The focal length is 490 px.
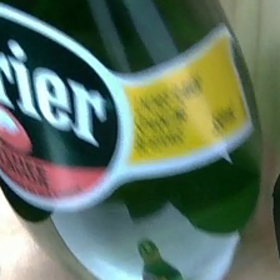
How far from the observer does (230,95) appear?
9.4 centimetres

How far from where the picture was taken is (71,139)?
0.09 metres

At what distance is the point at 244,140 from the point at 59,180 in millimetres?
40

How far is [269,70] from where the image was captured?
130 mm

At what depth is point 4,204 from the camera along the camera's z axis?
0.21m

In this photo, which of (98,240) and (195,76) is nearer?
(195,76)

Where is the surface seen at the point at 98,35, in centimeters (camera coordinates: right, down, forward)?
(-0.6, -1.6, 7.6)

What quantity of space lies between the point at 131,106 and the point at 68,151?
0.01 meters

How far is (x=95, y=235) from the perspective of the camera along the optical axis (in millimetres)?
105

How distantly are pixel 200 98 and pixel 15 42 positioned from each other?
0.03m

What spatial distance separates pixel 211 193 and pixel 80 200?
2.8 cm

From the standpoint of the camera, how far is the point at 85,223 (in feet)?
0.33

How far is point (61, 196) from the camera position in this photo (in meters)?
0.09

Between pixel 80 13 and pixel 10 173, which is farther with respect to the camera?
pixel 10 173

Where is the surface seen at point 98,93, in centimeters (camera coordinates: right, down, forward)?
(-0.7, -0.8, 8.0)

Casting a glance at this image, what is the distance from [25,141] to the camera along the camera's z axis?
8.7 cm

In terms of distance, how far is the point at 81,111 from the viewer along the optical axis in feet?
0.27

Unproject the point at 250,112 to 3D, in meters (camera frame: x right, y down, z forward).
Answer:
(0.024, -0.006, 0.105)

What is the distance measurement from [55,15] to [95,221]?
0.145ft
